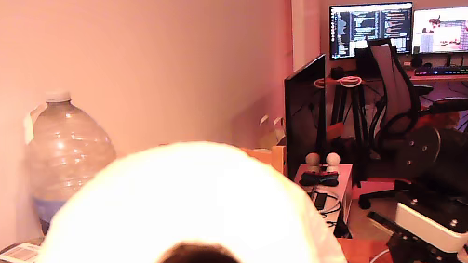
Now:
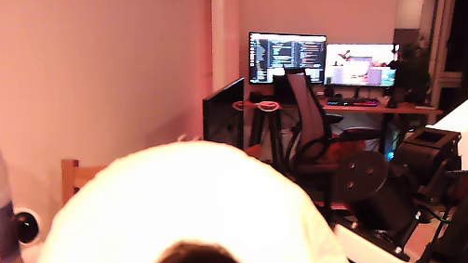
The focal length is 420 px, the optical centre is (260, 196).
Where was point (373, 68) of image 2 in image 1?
[467, 32]
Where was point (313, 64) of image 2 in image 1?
[398, 33]
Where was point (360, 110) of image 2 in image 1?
[452, 79]
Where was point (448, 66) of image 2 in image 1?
out of view
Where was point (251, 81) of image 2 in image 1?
[333, 57]
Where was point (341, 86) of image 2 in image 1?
[431, 55]
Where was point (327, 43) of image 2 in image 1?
[413, 9]
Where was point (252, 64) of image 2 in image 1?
[333, 39]
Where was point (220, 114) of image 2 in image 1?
[301, 94]
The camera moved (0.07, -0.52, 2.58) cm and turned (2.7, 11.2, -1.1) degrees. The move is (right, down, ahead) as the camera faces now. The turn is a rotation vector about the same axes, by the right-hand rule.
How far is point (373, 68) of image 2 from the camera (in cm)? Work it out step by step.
Match in image 1: (467, 32)
Lens distortion: small
With the camera's turn undone = (467, 32) rotated by (-2.7, -11.2, 1.1) degrees = (373, 68)
Parallax in x = 373 − 373 = 0 px, too small to triangulate
Depth ≈ 369.3 cm
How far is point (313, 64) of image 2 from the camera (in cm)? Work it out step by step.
Match in image 1: (398, 33)
Lens distortion: small
With the camera's turn undone = (398, 33) rotated by (-2.7, -11.2, 1.1) degrees = (313, 64)
Parallax in x = 313 − 313 = 0 px, too small to triangulate
Depth ≈ 357.5 cm
